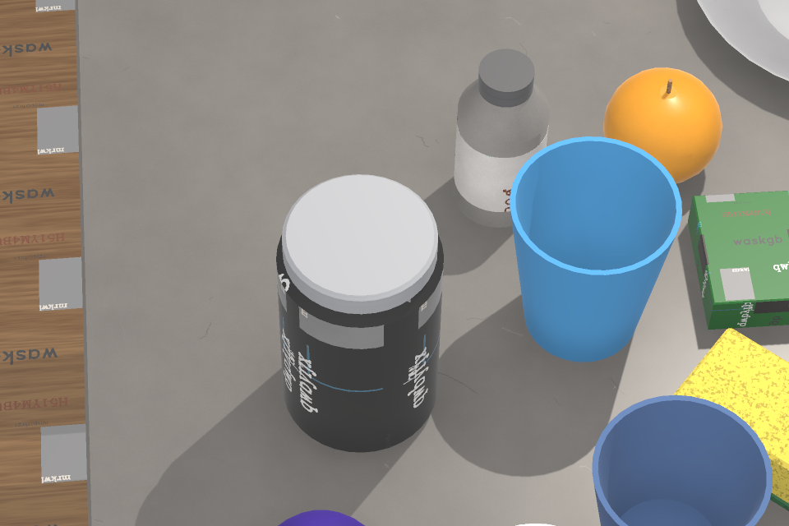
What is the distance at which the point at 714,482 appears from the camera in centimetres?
118.7

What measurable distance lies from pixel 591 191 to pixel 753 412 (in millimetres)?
149

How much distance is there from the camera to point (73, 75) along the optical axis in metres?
2.156

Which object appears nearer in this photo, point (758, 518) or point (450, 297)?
point (758, 518)

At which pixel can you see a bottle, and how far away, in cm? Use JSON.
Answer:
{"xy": [497, 135], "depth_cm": 125.2}

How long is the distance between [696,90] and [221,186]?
0.275 m

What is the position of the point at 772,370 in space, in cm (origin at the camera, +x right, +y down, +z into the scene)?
(19.9, 5.6, 121.7)

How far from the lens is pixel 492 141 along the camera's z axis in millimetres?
1255

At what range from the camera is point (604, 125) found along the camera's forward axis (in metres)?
1.318

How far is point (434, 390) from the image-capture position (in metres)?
1.226

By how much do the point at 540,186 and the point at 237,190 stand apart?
193 mm

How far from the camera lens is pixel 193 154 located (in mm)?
1344

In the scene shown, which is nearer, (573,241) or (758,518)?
(758,518)

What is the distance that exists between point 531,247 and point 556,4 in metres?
0.276

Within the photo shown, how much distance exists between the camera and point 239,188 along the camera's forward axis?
133.0 cm

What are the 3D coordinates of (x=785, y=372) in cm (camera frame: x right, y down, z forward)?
(20.5, 5.8, 121.7)

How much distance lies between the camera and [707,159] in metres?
1.307

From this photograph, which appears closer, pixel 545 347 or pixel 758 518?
pixel 758 518
